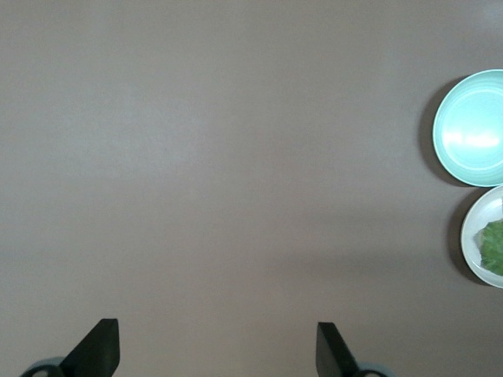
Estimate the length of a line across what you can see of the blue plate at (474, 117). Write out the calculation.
Real span ~ 18.9 cm
Opposite edges: (473, 74), (473, 185)
Span in the image = 185 - 74 = 111 px
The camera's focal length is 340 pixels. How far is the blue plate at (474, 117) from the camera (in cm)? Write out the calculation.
Depth = focal length * real span / span in the image = 340 * 18.9 / 111 = 57.9 cm
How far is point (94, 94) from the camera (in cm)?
60.6
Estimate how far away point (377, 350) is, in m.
0.654
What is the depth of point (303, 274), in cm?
63.9
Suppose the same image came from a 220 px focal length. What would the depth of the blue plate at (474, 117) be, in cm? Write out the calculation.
Depth = focal length * real span / span in the image = 220 * 18.9 / 111 = 37.5 cm
